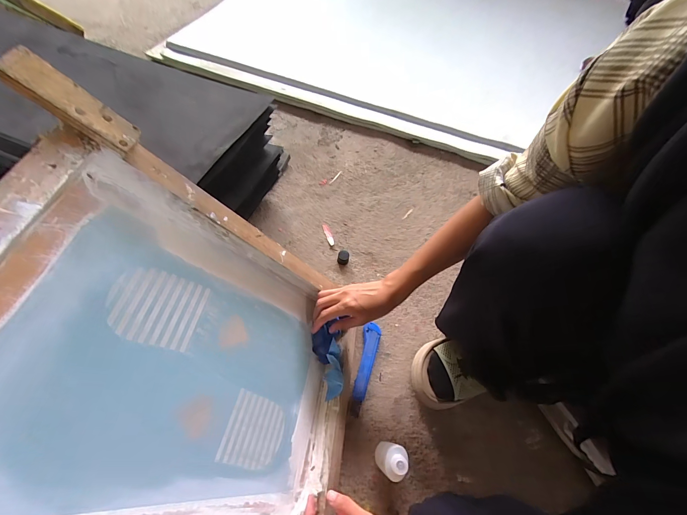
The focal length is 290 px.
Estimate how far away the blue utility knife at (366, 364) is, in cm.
50.9
